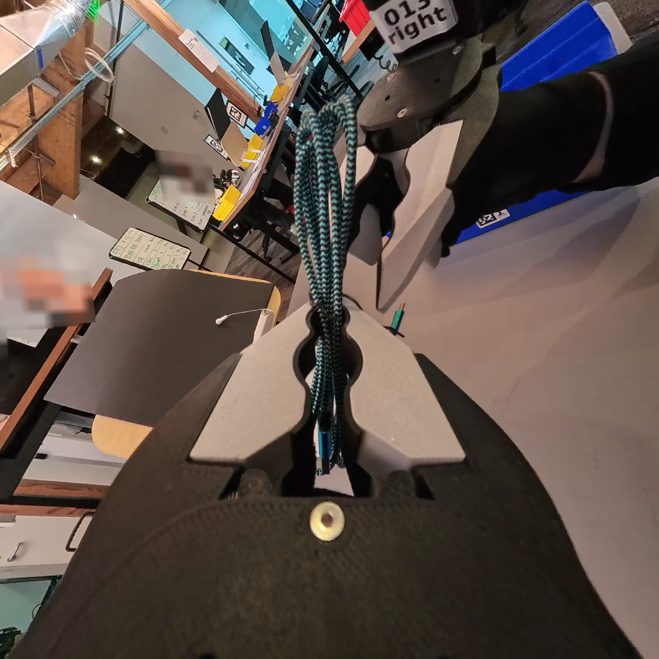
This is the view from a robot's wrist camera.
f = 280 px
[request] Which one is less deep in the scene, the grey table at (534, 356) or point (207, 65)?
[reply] grey table at (534, 356)
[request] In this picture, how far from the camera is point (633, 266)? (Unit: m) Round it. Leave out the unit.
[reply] 0.28
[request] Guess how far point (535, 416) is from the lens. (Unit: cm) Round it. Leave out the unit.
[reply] 29
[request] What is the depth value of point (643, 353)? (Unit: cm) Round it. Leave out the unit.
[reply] 25
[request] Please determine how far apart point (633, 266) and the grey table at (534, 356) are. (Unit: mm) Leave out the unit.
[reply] 124
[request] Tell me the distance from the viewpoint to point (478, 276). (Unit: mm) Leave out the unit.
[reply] 405
